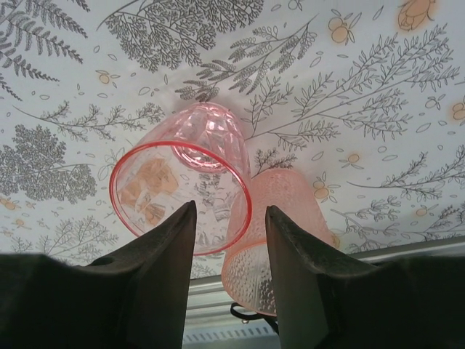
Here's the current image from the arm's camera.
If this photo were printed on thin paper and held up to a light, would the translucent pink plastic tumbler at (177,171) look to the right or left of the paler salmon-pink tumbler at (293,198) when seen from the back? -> right
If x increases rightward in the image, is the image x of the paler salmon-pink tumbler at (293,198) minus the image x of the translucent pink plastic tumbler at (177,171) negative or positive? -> positive
